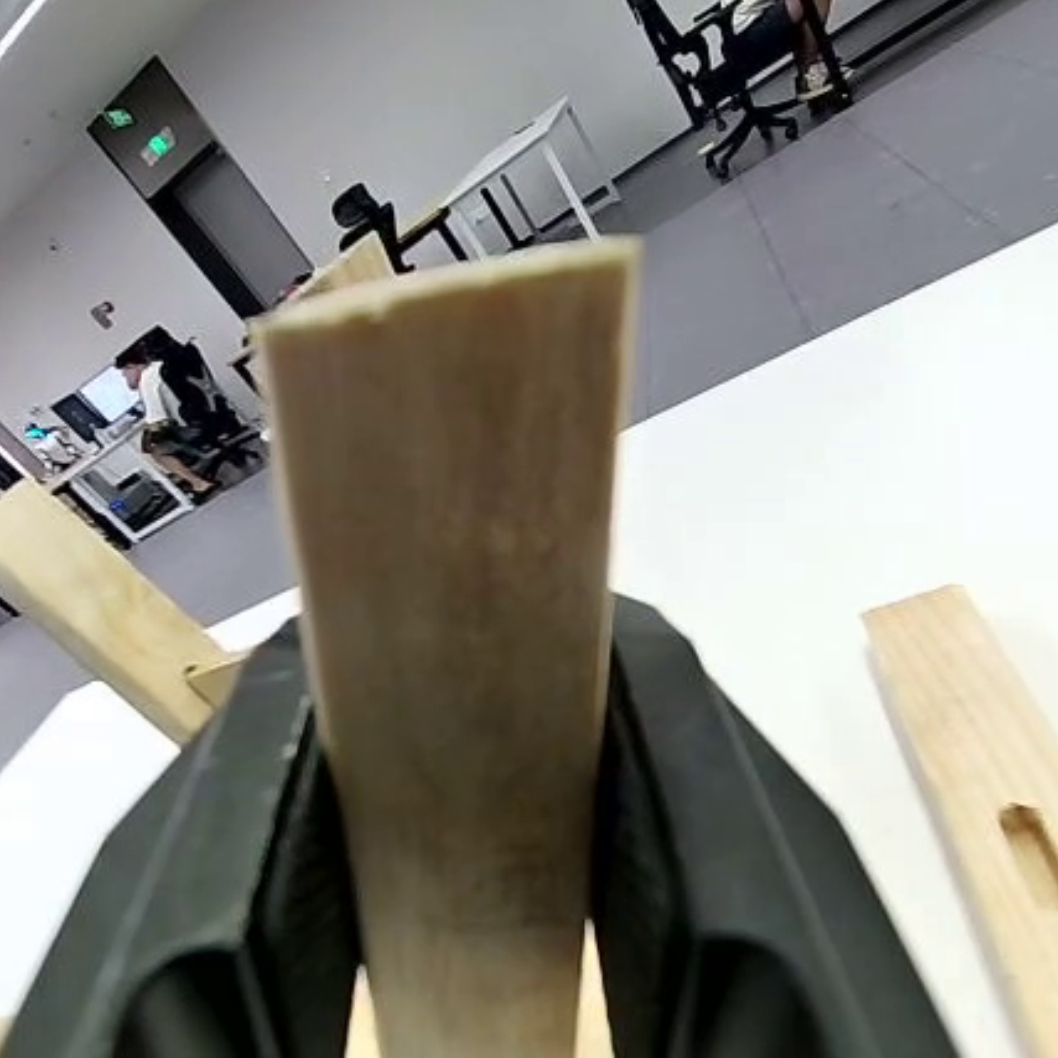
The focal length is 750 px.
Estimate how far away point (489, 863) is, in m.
0.07
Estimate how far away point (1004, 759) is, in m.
0.22
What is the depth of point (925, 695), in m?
0.25
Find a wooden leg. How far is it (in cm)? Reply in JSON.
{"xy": [449, 400], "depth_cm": 5.3}
